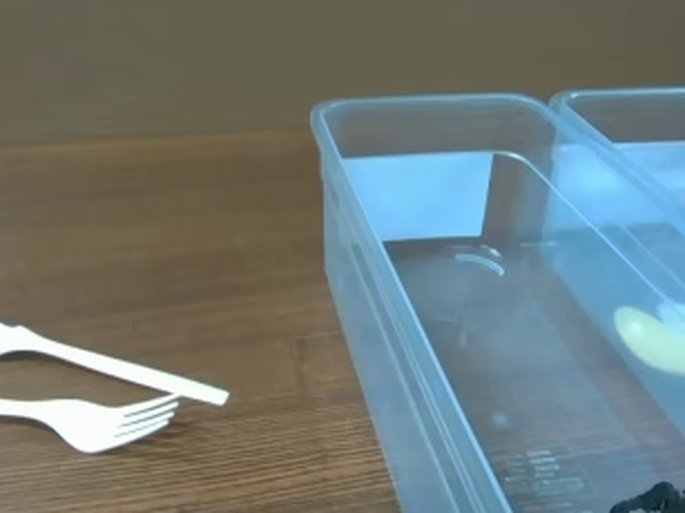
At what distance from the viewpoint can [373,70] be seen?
60.4 centimetres

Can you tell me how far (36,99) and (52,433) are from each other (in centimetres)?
32.9

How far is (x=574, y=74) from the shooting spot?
651 mm

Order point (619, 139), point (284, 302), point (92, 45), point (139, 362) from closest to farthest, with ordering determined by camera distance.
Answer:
1. point (139, 362)
2. point (284, 302)
3. point (619, 139)
4. point (92, 45)

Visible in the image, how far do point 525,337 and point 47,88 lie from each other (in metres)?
0.402

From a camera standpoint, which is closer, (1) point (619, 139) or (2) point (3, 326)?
(2) point (3, 326)

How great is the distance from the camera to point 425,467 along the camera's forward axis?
0.782ft

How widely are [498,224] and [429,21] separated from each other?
0.736ft

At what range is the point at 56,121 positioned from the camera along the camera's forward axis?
566 millimetres

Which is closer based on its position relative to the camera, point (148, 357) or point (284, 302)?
point (148, 357)

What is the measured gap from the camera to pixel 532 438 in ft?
1.064

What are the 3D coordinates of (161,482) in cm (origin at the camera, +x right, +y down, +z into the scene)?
(-7.5, 9.4, 29.5)

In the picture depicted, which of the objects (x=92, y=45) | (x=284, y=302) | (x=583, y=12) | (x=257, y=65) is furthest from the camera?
(x=583, y=12)

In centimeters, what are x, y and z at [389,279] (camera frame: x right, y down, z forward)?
(1.6, 0.8, 25.4)

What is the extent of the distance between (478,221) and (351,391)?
154 mm

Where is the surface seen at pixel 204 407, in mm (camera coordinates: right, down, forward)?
(-65, 70, 334)

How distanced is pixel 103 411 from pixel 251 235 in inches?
6.80

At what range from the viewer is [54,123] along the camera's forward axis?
56.6cm

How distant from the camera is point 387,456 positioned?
0.999 ft

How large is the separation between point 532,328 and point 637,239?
0.077 meters

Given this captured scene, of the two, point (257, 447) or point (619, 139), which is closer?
point (257, 447)

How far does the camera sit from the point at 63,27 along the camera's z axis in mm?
528

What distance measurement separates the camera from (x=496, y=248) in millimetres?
449
